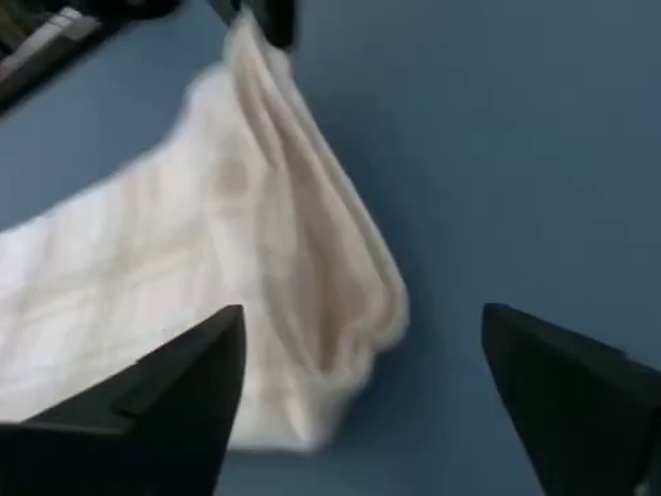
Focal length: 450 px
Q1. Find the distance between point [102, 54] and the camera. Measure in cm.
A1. Around 48.1 centimetres.

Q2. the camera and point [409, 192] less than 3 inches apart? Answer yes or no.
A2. No

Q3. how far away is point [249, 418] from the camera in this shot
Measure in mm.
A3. Close to 151 millimetres.

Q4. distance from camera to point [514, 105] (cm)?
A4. The camera is 20.6 centimetres from point [514, 105].

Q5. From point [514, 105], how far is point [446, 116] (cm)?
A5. Best guess: 3.1 centimetres.

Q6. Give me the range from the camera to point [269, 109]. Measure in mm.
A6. Looks like 189 millimetres.

